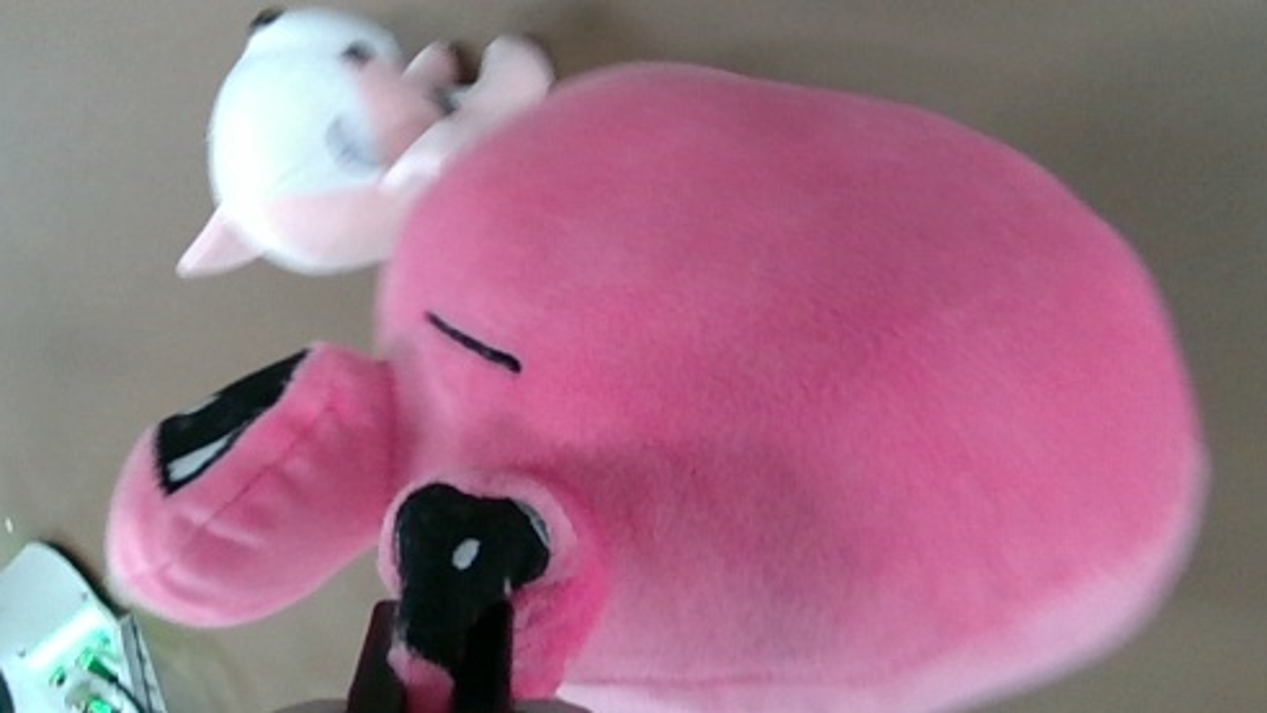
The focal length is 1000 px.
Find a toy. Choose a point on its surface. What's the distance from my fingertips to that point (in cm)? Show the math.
Where the fingertips would meet: pixel (442, 655), depth ≈ 16.4 cm
Toy: pixel (333, 132), depth ≈ 39.4 cm
Ahead = object depth − fingertip depth = 39.4 − 16.4 = 23.0 cm
Right of the fingertips ≈ -5.8 cm
Down from the fingertips ≈ -12.3 cm
Straight-line distance = √(ahead² + right² + down²) = √(23.0² + (-5.8)² + (-12.3)²) = 26.7 cm
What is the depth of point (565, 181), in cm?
21.5
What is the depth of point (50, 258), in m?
0.84
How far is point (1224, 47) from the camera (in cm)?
35.4
